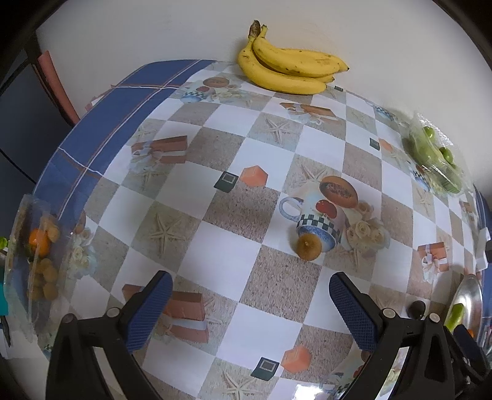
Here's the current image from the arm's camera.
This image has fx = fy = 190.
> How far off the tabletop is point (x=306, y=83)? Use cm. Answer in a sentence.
Measured up from the tabletop, point (x=306, y=83) is at 2.5 cm.
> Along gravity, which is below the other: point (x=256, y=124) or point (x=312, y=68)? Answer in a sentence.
The one that's lower is point (x=256, y=124).
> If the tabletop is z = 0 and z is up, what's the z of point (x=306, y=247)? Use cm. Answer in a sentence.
Point (x=306, y=247) is 1.9 cm above the tabletop.
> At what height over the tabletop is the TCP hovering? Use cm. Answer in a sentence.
The tool tip's height over the tabletop is 4.7 cm.
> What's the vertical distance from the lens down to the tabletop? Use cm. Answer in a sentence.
The lens's height over the tabletop is 18.2 cm.
